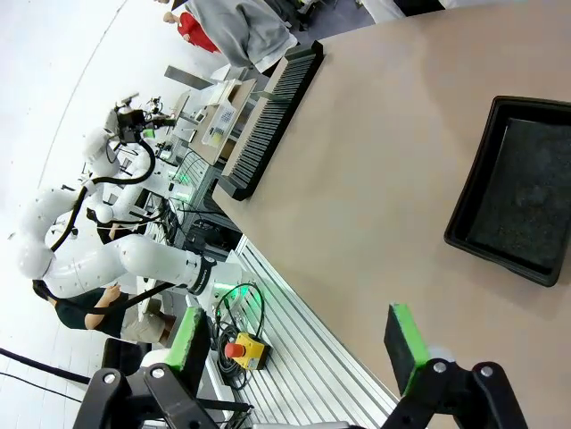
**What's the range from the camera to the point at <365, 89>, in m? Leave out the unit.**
0.58

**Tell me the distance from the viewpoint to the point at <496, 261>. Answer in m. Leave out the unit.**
0.26

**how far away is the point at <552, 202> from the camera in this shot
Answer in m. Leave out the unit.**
0.24

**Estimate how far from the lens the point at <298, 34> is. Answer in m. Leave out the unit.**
3.73

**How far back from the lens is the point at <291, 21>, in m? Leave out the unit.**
3.52

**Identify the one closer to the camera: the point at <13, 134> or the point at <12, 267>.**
point at <12, 267>

